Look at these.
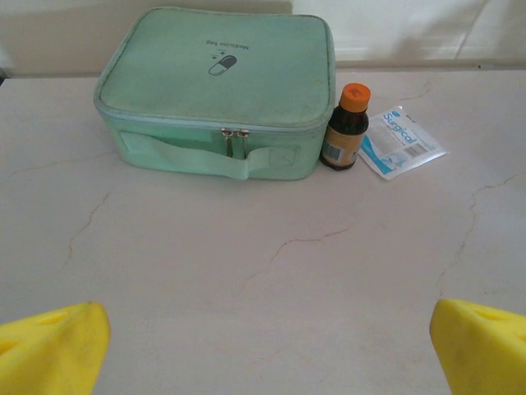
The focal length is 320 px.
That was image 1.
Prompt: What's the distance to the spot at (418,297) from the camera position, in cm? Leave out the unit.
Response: 30.5

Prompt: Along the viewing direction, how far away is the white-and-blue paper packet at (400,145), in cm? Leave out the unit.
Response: 41.3

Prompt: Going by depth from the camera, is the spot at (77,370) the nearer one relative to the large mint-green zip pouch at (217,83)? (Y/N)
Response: Y

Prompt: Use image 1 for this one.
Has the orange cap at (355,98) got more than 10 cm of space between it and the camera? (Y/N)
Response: Y

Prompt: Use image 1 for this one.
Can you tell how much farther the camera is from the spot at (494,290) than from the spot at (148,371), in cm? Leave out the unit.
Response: 4.2

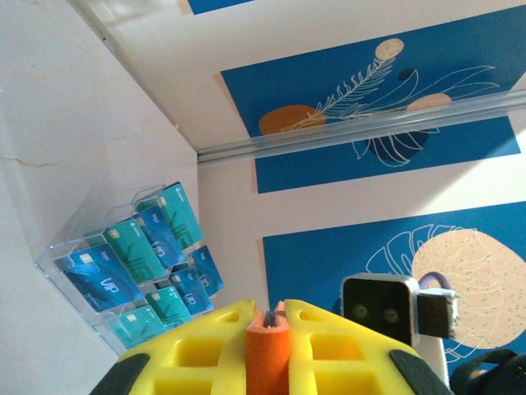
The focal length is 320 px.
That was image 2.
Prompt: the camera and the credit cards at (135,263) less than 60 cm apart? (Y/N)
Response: Y

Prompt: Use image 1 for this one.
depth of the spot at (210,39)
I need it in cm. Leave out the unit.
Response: 39.5

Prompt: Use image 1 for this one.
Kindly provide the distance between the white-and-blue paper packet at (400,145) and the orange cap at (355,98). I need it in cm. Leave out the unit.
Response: 12.9

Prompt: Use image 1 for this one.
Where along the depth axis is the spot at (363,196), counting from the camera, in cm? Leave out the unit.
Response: 37.1

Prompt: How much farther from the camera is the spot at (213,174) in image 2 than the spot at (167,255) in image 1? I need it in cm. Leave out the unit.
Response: 51.7

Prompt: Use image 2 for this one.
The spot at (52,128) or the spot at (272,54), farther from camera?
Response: spot at (272,54)

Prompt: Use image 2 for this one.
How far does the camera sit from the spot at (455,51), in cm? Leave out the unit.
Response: 61.2

